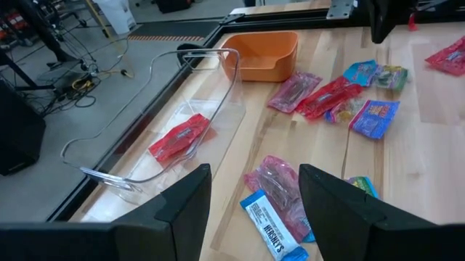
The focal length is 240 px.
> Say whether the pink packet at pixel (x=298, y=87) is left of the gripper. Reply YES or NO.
NO
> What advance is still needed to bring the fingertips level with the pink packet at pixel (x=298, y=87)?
roughly 336 millimetres
